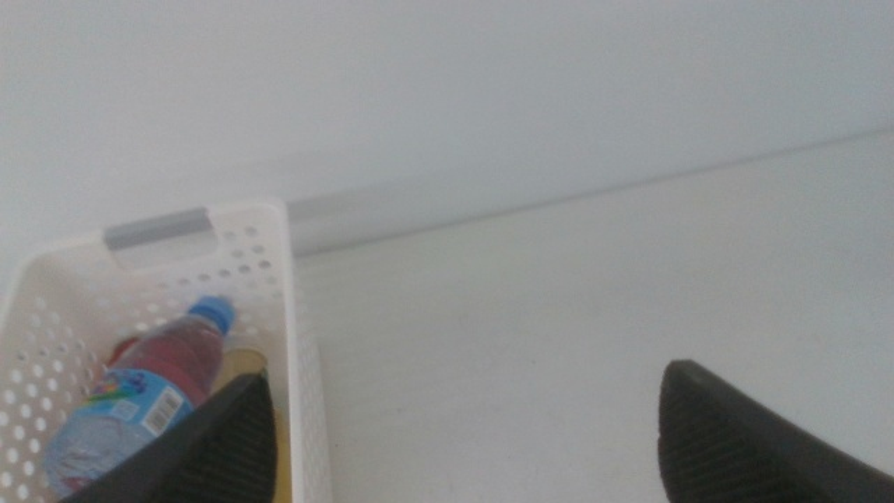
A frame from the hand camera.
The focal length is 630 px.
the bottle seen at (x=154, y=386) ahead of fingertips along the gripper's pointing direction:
0.223m
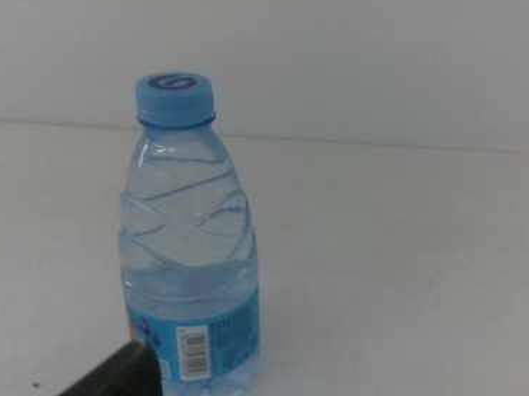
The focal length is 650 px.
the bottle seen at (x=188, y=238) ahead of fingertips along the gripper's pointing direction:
0.167m
